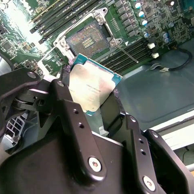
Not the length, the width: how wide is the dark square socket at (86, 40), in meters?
0.058m
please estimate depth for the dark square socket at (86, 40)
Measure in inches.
10.7in
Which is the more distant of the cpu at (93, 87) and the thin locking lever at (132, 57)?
the thin locking lever
